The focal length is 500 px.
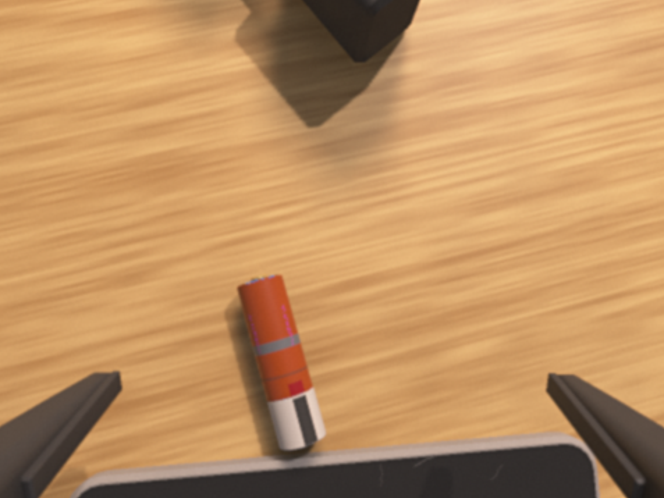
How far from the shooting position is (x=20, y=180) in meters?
0.16

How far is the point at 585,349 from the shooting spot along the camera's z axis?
16.3cm

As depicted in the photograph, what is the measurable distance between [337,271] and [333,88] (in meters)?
0.06

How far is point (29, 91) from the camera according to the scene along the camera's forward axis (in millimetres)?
161

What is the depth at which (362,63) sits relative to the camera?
16.9 centimetres

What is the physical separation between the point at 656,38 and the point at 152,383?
20.5 cm

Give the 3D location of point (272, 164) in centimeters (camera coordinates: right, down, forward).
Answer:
(-1.9, -2.7, 16.3)

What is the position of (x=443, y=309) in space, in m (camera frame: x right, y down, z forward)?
(0.036, 0.020, 0.162)

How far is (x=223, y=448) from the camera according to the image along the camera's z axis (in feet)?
0.50

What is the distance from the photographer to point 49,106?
6.35 inches

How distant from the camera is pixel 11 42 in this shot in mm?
163

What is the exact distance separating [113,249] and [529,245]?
13.4cm

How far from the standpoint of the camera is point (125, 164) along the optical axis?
161mm
